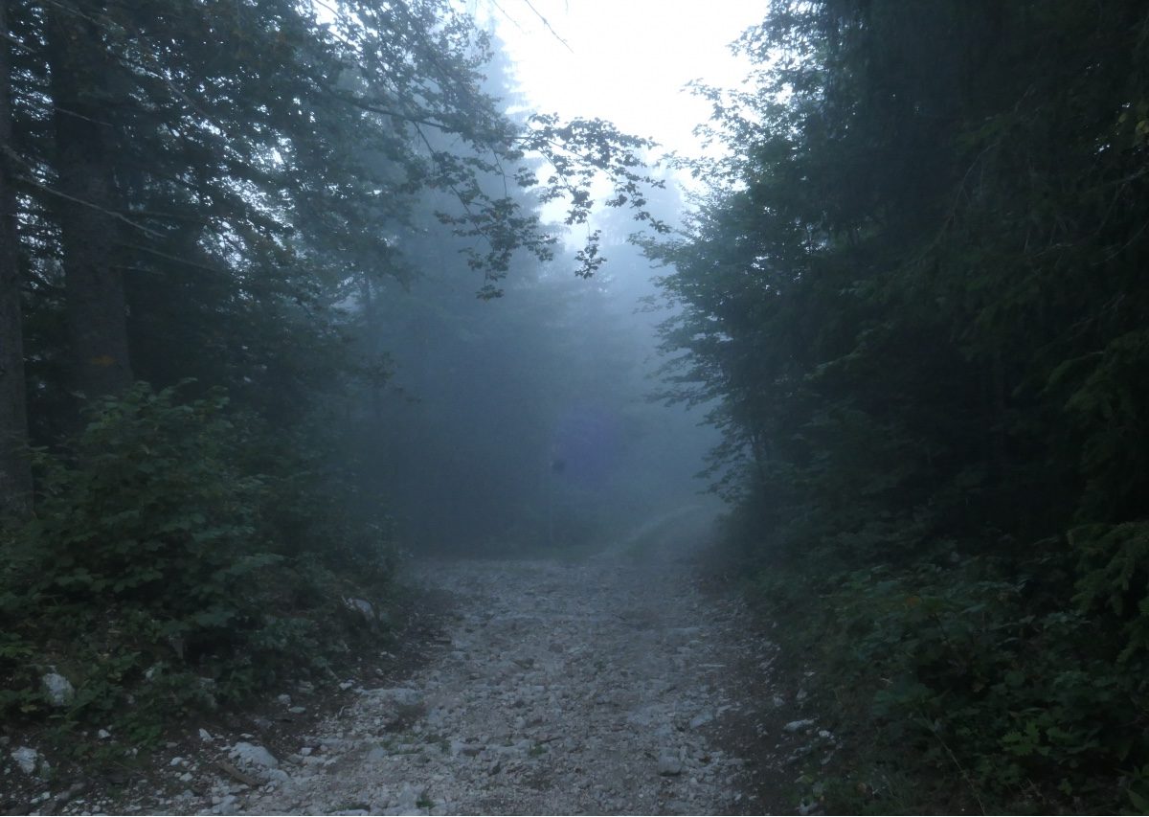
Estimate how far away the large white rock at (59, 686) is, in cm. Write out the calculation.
Edge pixels: (55, 671), (55, 706)
Physical size ≈ 25.2 cm
Size in the image = 706 - 671 = 35 px
Focal length ≈ 820 px
Depth = focal length * physical size / size in the image = 820 * 25.2 / 35 = 590.4 cm
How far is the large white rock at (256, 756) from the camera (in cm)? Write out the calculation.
Edge pixels: (230, 749), (277, 762)
Physical size ≈ 37.0 cm
Size in the image = sqrt((277 - 230)^2 + (762 - 749)^2) = 49 px
Depth = focal length * physical size / size in the image = 820 * 37.0 / 49 = 619.2 cm
